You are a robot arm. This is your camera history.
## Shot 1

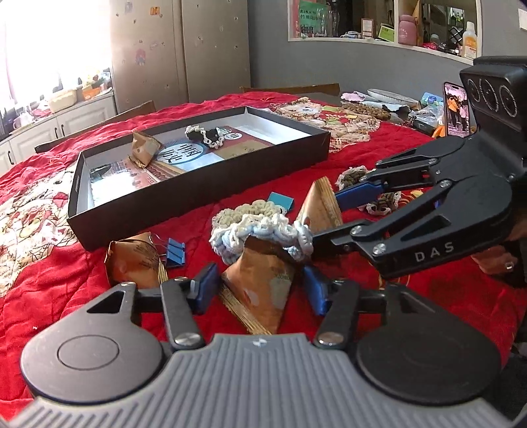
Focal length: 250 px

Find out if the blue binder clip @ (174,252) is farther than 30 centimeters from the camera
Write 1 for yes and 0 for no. 0
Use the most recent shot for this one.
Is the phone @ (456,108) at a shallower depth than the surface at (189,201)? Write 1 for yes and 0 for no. 0
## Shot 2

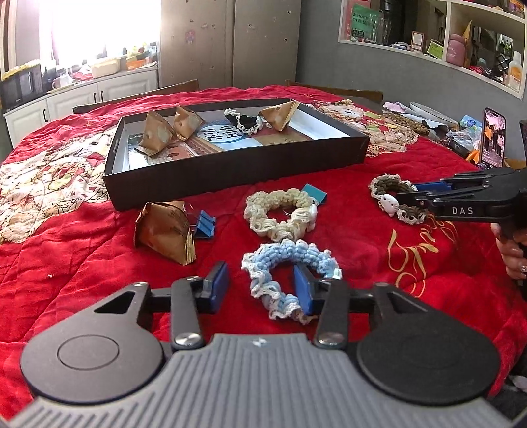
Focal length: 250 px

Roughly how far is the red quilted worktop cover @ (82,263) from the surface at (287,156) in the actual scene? Roughly 22.5 centimeters in a straight line.
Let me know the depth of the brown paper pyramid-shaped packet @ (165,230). That's 16.4 centimeters.
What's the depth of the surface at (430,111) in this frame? 71.9 centimeters from the camera.
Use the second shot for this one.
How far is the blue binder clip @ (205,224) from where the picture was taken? That's 19.8 centimeters.
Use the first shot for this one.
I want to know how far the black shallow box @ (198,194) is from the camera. That's 23.5 centimeters.
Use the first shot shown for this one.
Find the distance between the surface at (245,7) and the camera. 124.1 centimeters from the camera.
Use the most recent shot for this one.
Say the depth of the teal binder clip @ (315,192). It's roughly 24.2 centimeters from the lens.
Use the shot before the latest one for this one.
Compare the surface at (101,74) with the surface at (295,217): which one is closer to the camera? Looks like the surface at (295,217).
